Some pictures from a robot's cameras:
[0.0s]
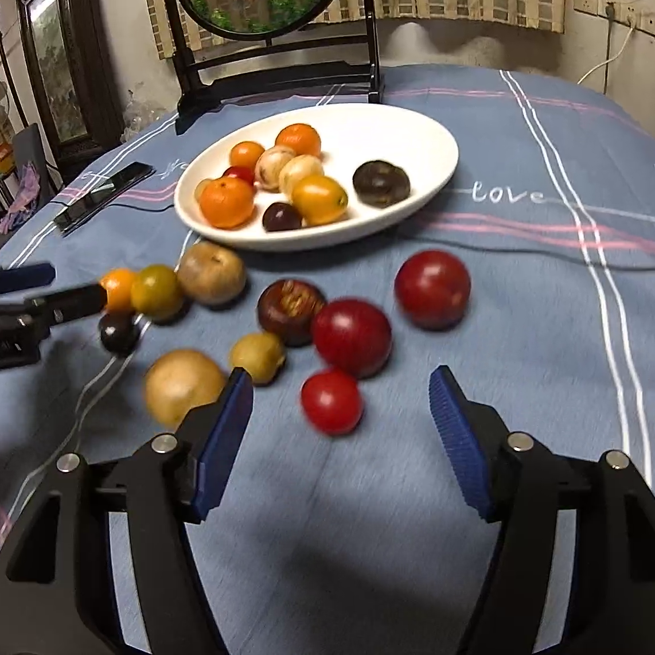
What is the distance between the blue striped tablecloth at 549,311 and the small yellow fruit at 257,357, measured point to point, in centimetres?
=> The estimated distance from the small yellow fruit at 257,357 to the blue striped tablecloth at 549,311 is 16.4 cm.
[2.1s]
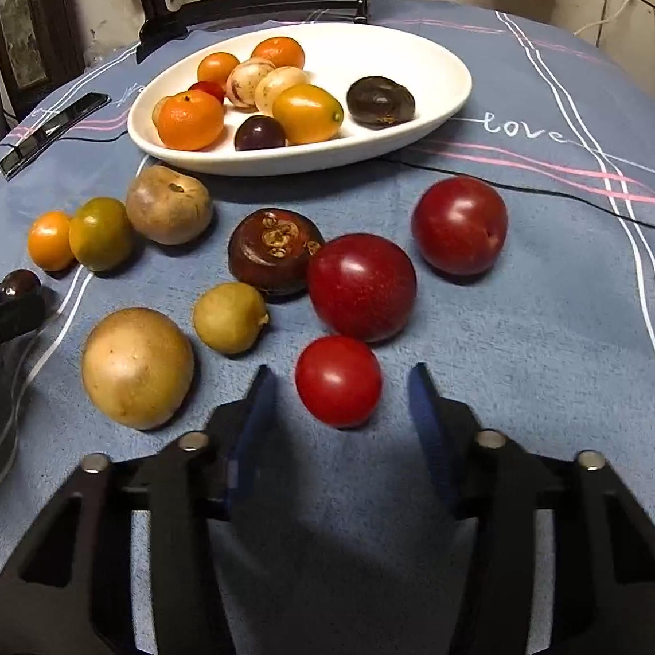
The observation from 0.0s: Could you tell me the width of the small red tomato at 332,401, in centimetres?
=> The small red tomato at 332,401 measures 2.7 cm across.
